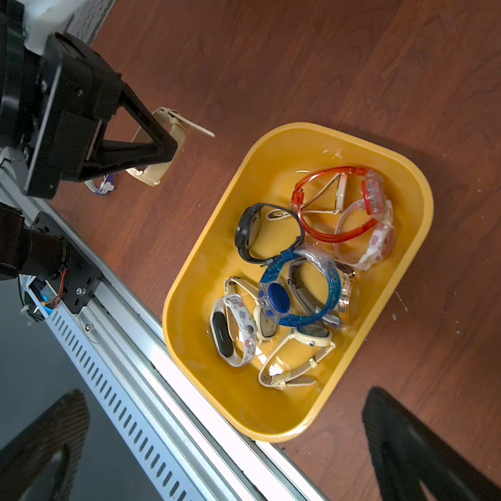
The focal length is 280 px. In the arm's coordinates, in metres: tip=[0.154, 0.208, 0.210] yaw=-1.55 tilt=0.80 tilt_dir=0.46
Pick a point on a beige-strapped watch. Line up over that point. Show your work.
Beige-strapped watch: pixel (311, 335)
Where the gripper would land: (310, 352)
Gap right in the picture ≈ 0.005 m
Gap up in the picture ≈ 0.016 m
Picture right, in the arm's axes = (cos(yaw), sin(yaw)) = (cos(-1.55), sin(-1.55)) = (0.021, -1.000)
Picture up, in the arm's axes = (-sin(yaw), cos(yaw)) = (1.000, 0.021)
Move = gap right · picture right + gap up · picture up = 0.005 · (0.021, -1.000) + 0.016 · (1.000, 0.021) = (0.016, -0.005) m
New position = tip + move = (0.154, 0.208) + (0.016, -0.005) = (0.170, 0.203) m
Length of the move = √(0.016² + (-0.005)²) = 0.017 m
Already lined up (within 0.02 m)? 0.017 < 0.02, so yes
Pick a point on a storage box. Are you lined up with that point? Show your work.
Storage box: pixel (272, 414)
Where the gripper would land: (310, 352)
Gap right in the picture ≈ -0.030 m
Gap up in the picture ≈ -0.047 m
Picture right, in the arm's axes = (cos(yaw), sin(yaw)) = (cos(-1.55), sin(-1.55)) = (0.021, -1.000)
Picture up, in the arm's axes = (-sin(yaw), cos(yaw)) = (1.000, 0.021)
Move = gap right · picture right + gap up · picture up = -0.030 · (0.021, -1.000) + (-0.047) · (1.000, 0.021) = (-0.048, 0.029) m
New position = tip + move = (0.154, 0.208) + (-0.048, 0.029) = (0.106, 0.237) m
Length of the move = √((-0.048)² + 0.029²) = 0.056 m
Lined up (within 0.02 m)? 0.056 ≥ 0.02, so no
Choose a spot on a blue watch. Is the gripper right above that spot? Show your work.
Blue watch: pixel (275, 298)
Where the gripper would land: (310, 352)
Gap right in the picture ≈ -0.027 m
Gap up in the picture ≈ 0.047 m
Picture right, in the arm's axes = (cos(yaw), sin(yaw)) = (cos(-1.55), sin(-1.55)) = (0.021, -1.000)
Picture up, in the arm's axes = (-sin(yaw), cos(yaw)) = (1.000, 0.021)
Move = gap right · picture right + gap up · picture up = -0.027 · (0.021, -1.000) + 0.047 · (1.000, 0.021) = (0.046, 0.028) m
New position = tip + move = (0.154, 0.208) + (0.046, 0.028) = (0.200, 0.236) m
Length of the move = √(0.046² + 0.028²) = 0.054 m
Lined up (within 0.02 m)? 0.054 ≥ 0.02, so no
